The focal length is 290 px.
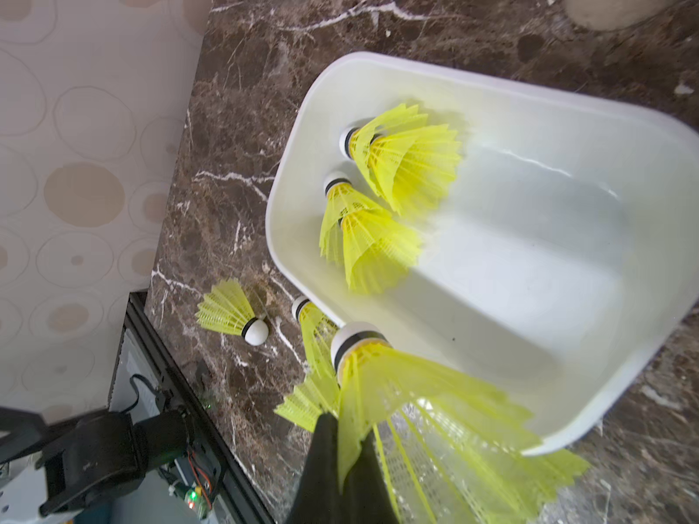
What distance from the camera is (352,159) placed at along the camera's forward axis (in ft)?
0.861

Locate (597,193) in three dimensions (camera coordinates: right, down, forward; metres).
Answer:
(0.147, -0.038, 0.178)

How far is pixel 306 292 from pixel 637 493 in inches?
8.76

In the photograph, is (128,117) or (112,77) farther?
(128,117)

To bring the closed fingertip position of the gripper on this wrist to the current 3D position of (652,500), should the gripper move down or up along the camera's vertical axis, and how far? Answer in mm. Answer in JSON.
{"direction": "down", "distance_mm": 71}

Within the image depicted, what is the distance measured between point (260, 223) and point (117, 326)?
48.4 cm

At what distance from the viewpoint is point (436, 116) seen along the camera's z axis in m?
0.211

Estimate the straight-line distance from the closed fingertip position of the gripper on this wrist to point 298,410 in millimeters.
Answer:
171

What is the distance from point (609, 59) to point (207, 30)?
51.8cm

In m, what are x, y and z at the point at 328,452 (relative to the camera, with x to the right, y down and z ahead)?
(-0.006, 0.045, 0.075)

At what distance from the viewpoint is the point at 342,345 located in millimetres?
116

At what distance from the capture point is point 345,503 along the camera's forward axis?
66mm

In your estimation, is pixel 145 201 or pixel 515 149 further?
pixel 145 201

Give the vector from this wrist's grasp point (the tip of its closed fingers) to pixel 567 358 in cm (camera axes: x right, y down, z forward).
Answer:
(13.5, 0.5, 8.8)

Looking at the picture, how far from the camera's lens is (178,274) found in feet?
1.576

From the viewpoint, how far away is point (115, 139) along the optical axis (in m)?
0.482

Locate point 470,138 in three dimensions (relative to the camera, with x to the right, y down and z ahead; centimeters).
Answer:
(8.9, -8.5, 21.9)

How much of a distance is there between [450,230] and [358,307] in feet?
0.293

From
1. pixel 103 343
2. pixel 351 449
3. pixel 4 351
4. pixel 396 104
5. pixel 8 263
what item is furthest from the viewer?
pixel 103 343

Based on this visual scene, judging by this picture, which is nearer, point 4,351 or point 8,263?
point 8,263

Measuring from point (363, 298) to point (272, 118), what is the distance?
0.819 feet

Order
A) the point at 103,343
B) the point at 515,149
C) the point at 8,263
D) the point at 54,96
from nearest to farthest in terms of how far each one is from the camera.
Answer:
the point at 515,149
the point at 54,96
the point at 8,263
the point at 103,343

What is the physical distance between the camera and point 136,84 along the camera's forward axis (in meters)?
0.475

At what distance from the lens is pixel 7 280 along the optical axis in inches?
17.82

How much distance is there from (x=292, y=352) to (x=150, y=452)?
0.821ft

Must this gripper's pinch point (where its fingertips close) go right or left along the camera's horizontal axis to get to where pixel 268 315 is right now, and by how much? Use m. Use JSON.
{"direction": "left", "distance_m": 0.096}

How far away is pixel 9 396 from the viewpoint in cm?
51.5
